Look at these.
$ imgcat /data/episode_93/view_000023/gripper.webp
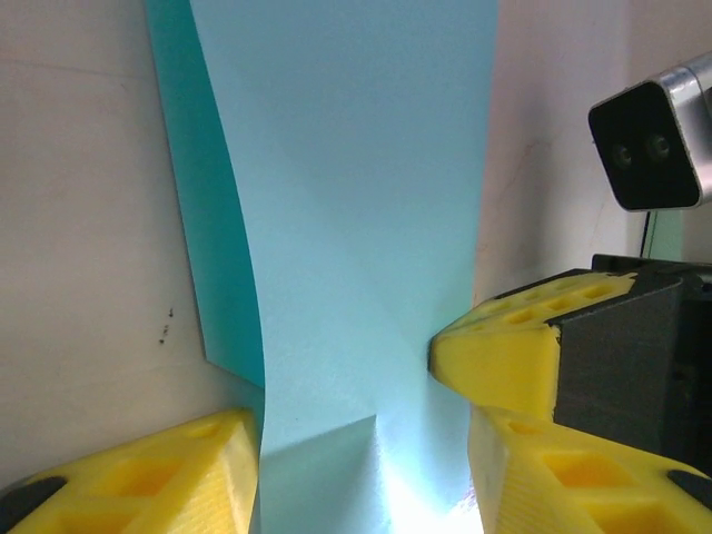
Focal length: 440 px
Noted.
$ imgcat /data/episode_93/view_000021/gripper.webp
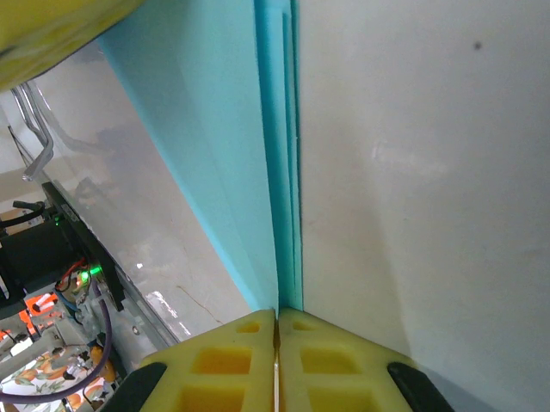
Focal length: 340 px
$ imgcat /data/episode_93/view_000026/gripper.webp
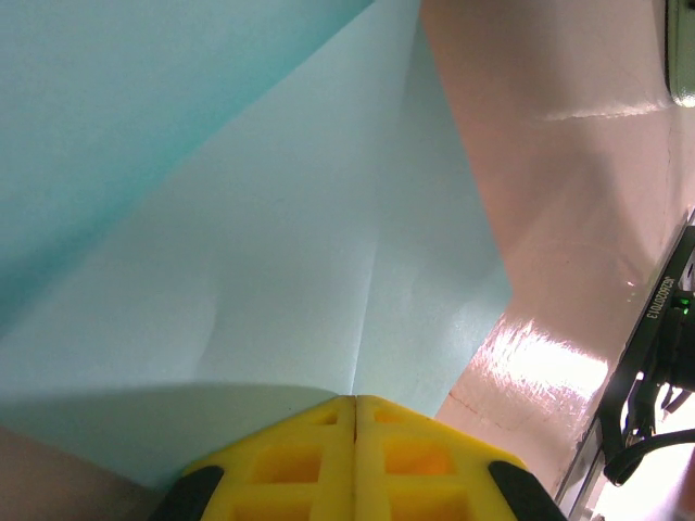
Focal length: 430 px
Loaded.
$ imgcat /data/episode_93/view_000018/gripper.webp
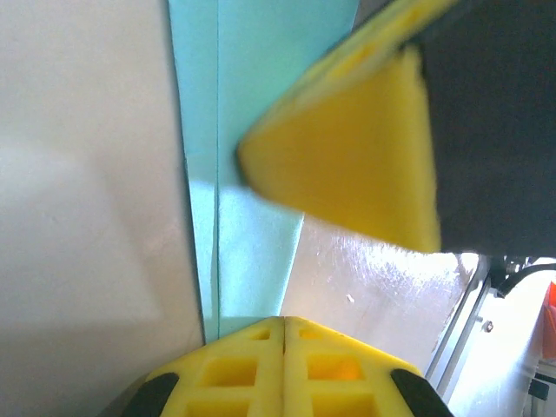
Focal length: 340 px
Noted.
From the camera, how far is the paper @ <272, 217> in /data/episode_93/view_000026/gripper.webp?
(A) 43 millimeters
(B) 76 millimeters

B

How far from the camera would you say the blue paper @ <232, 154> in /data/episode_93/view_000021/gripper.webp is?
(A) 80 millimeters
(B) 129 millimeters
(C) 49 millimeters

A

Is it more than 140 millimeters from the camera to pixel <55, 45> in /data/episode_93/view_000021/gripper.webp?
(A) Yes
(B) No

B

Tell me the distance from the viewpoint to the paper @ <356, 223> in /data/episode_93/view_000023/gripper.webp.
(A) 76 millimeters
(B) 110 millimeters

B

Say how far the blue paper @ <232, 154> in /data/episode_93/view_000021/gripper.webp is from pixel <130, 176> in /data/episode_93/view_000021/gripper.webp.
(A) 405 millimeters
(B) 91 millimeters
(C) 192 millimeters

B

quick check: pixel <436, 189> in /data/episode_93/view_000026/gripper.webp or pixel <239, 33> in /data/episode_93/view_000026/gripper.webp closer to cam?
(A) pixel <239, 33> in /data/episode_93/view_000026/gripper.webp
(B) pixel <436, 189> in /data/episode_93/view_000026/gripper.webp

A

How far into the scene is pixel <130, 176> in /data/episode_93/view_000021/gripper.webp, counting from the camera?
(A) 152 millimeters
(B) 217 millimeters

A

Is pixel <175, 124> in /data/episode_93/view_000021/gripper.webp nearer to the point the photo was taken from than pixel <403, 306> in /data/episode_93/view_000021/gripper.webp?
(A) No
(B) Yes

A

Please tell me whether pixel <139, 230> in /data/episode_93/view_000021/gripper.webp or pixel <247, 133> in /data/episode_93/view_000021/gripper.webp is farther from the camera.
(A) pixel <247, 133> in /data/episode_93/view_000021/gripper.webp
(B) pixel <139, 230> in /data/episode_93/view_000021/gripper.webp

B

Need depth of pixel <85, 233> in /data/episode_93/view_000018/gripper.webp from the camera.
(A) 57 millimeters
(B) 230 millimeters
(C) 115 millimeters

A

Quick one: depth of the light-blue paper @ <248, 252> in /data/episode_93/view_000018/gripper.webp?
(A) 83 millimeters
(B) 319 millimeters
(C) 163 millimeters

A

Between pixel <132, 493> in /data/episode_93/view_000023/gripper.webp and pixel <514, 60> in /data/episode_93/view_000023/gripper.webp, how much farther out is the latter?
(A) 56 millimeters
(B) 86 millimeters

B

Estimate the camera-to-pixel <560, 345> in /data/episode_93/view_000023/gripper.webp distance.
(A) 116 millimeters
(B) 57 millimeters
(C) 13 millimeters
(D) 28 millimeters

A

